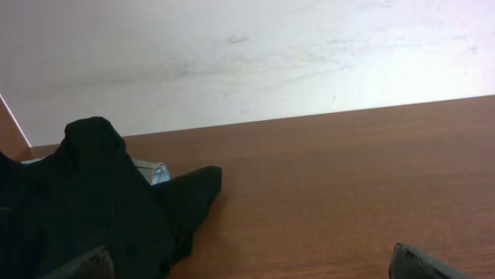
Could you estimate how far the garment at (56, 207) is from the fingertips of the gripper, in millimetres? Just the number.
Answer:
272
